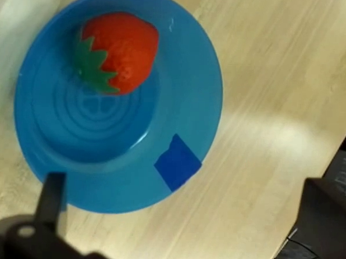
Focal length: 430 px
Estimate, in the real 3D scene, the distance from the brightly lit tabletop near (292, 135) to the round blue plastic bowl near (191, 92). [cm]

12.4 centimetres

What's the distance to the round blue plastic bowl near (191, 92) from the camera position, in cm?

27.1 centimetres

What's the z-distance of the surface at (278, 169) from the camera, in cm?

36.0 centimetres

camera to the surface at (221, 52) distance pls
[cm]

31.1 centimetres

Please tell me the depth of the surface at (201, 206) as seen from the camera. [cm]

33.1 centimetres

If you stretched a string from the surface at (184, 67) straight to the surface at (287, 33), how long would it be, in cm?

10.9 centimetres

